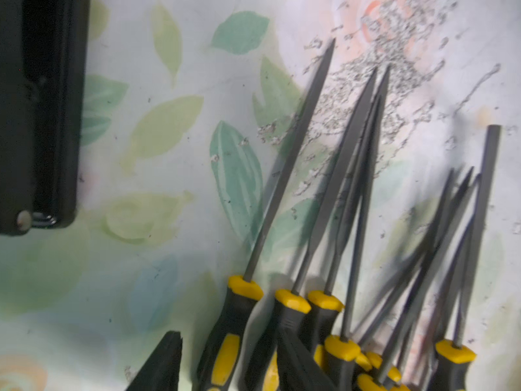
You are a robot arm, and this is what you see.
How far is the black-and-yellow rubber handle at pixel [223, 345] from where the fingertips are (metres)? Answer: 0.014 metres.
